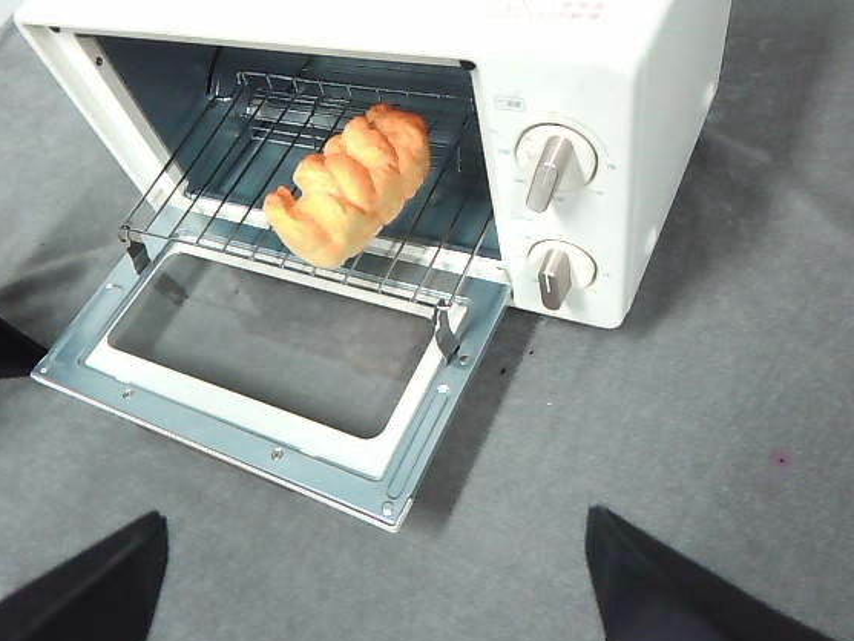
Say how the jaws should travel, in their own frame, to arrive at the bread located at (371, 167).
left by 0.3 cm, up by 3.6 cm, forward by 29.6 cm

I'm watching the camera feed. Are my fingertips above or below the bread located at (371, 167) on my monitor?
below

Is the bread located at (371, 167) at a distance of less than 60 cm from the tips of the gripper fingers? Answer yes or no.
yes

